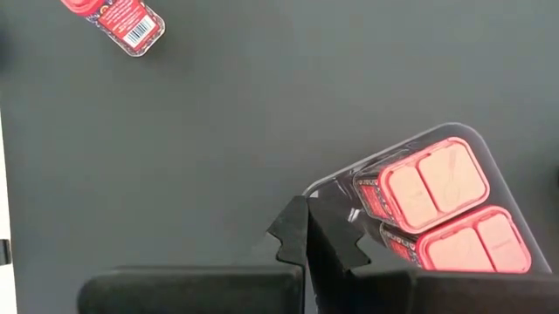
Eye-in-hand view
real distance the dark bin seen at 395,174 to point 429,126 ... 12.2 centimetres
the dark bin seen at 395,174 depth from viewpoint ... 18.5 centimetres
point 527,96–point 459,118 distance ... 7.0 centimetres
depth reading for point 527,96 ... 27.6 centimetres
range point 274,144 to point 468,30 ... 22.5 centimetres
